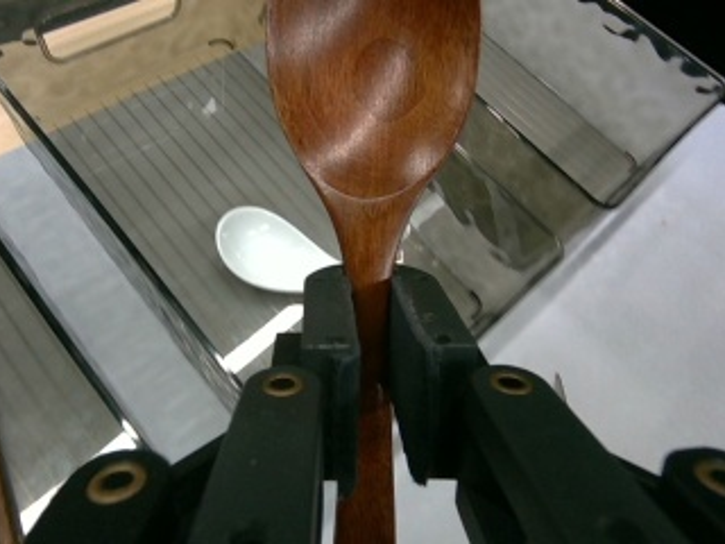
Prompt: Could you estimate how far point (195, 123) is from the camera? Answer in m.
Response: 0.30

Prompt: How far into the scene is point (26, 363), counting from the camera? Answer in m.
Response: 0.22

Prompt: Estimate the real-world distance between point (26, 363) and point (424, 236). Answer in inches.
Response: 9

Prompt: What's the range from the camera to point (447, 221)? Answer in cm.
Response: 31

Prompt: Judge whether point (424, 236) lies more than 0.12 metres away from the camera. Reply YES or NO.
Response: YES.

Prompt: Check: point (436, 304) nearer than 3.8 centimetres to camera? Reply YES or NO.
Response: NO.

